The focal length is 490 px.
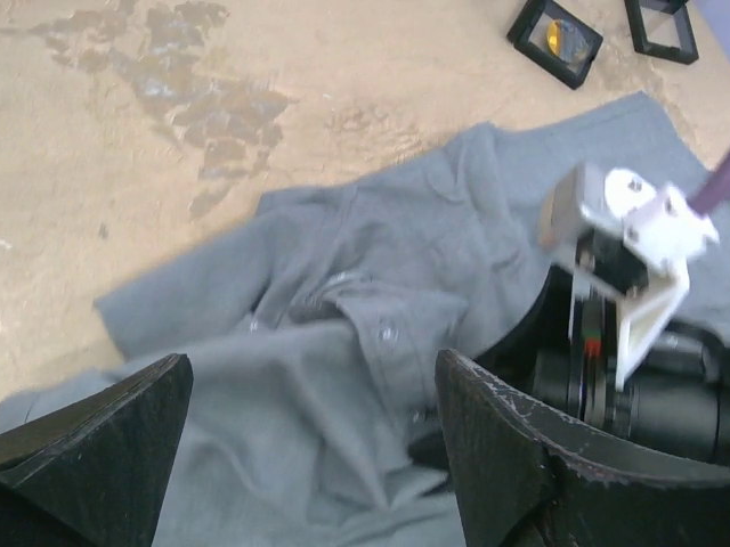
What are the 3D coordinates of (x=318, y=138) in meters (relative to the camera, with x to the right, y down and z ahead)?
(-0.034, -0.097, 0.354)

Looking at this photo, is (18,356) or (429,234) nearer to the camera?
(18,356)

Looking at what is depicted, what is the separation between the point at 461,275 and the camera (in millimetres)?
336

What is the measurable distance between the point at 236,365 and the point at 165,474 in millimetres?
116

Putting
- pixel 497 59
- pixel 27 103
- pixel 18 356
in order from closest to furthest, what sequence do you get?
pixel 18 356 < pixel 27 103 < pixel 497 59

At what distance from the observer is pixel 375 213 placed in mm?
329

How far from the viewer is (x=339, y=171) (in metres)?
0.351

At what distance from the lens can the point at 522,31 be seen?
43.6cm

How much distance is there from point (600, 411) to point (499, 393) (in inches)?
3.81

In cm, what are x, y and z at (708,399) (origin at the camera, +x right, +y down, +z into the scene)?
(13.4, 4.9, 19.6)

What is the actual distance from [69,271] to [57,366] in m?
0.055

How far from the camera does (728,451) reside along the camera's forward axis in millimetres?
191

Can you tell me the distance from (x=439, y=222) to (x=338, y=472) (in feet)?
0.597

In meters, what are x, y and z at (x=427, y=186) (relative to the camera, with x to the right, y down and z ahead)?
(0.045, -0.064, 0.362)

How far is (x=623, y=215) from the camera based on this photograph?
6.73 inches

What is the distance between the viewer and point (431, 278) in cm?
32.8

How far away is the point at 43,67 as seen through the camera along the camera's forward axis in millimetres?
306

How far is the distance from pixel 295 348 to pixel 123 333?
10.6cm

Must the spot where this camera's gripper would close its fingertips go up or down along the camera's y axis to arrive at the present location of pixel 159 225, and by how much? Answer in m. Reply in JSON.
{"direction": "up", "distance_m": 0.057}

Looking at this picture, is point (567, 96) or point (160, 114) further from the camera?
point (567, 96)

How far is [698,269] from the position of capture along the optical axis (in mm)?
418

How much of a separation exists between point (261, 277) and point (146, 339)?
74 millimetres

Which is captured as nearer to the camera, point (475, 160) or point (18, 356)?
point (18, 356)

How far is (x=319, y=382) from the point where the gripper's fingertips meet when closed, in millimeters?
100

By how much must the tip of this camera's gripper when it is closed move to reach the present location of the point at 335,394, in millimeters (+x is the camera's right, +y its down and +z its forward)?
(1, 35, 98)

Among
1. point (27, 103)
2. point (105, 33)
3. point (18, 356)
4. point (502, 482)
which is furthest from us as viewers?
point (105, 33)

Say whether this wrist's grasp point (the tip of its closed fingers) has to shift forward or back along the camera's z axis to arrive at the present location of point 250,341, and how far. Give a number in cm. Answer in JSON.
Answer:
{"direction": "forward", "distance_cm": 9.3}
